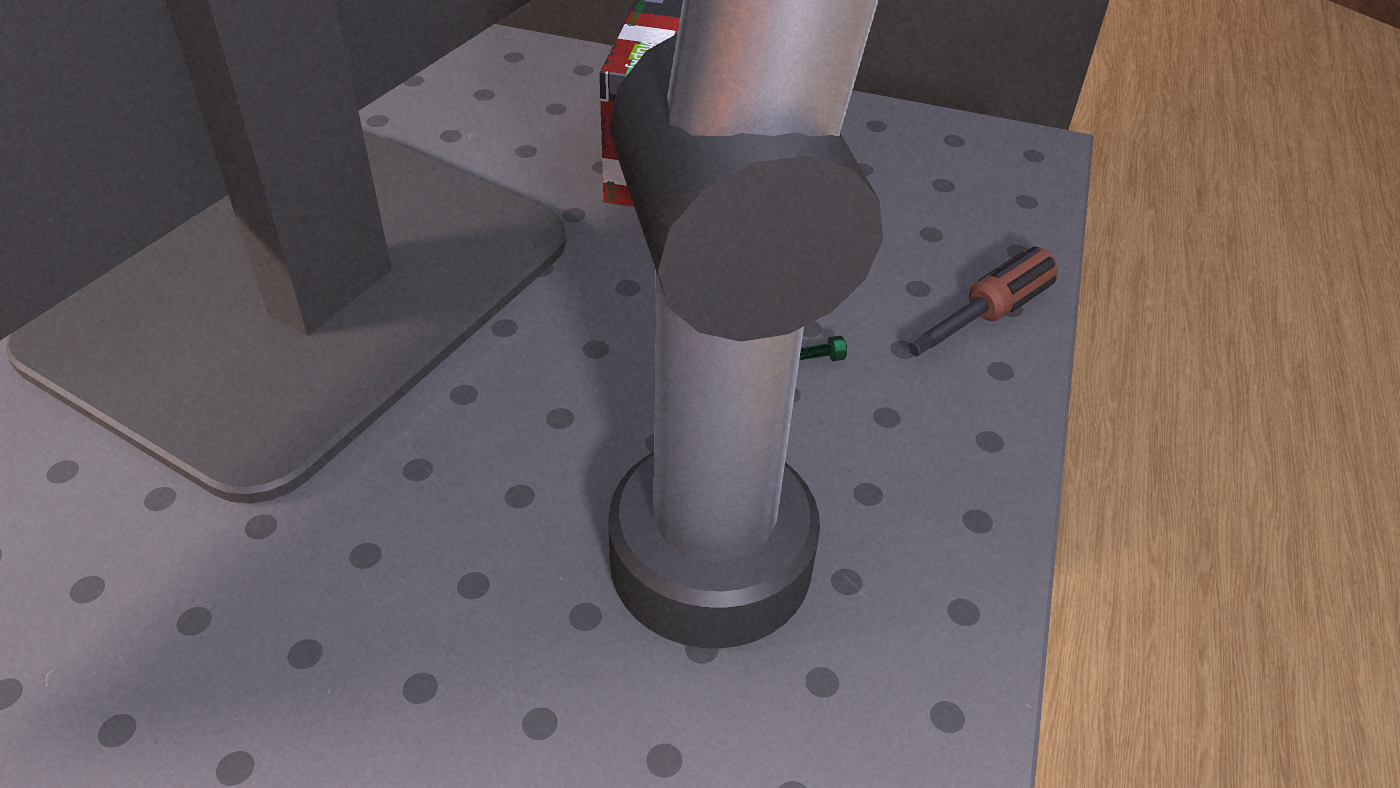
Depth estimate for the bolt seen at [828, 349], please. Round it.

0.52 m

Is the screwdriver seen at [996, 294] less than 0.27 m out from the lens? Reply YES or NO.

NO

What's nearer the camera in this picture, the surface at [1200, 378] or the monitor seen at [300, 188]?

the monitor seen at [300, 188]

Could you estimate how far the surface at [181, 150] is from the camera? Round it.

0.44 m

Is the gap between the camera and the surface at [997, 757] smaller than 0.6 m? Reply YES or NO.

YES

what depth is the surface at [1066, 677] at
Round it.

1.47 m

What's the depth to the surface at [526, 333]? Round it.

0.53 m

